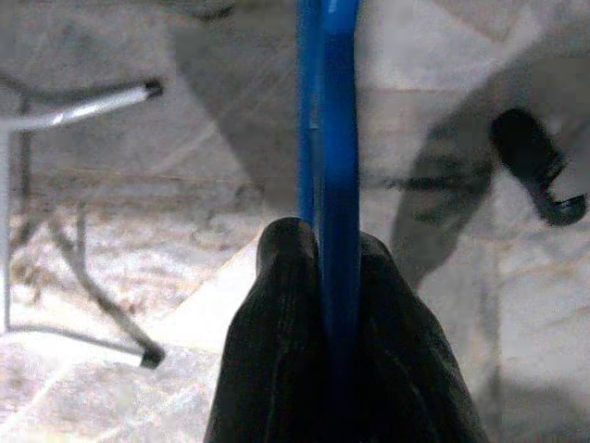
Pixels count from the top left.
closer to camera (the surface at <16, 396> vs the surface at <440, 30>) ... the surface at <440, 30>
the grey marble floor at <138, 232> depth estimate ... 26.2in
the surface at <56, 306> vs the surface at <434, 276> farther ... the surface at <56, 306>
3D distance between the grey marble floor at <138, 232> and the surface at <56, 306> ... 8.7in
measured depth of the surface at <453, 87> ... 22.6in
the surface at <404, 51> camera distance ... 23.0in
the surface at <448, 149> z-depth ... 22.8in
